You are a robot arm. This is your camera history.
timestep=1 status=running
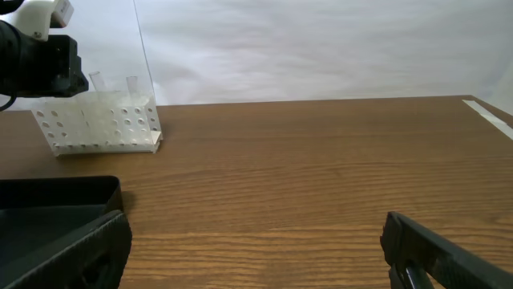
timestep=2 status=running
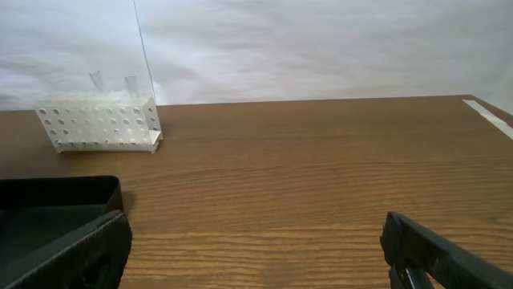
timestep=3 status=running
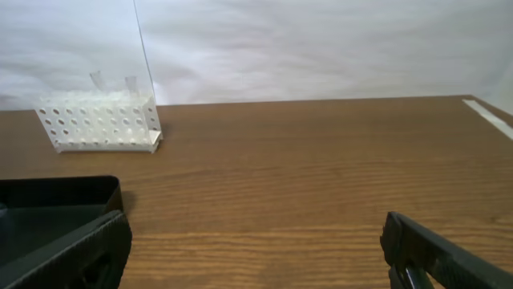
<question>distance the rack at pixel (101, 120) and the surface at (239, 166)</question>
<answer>Approximately 24.0 cm</answer>
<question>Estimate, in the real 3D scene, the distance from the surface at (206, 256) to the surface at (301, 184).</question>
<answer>Approximately 16.6 cm</answer>
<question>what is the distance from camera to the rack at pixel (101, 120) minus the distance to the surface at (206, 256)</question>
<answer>Approximately 14.9 cm</answer>
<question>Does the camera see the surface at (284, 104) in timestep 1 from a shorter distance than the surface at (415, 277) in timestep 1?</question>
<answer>Nope</answer>
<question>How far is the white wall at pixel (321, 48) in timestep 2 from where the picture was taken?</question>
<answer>Approximately 57.1 cm</answer>
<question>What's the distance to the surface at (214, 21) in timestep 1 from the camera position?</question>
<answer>Approximately 53.2 cm</answer>
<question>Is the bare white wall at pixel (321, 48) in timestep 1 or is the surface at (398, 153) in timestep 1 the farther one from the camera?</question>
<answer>The bare white wall at pixel (321, 48) in timestep 1</answer>
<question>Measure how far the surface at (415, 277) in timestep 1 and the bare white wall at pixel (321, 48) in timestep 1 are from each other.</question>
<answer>Approximately 56.0 cm</answer>
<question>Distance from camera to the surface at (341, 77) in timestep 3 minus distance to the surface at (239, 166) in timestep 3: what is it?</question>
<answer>Approximately 19.3 cm</answer>
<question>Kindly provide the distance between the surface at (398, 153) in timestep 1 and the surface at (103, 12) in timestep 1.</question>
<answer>Approximately 61.3 cm</answer>
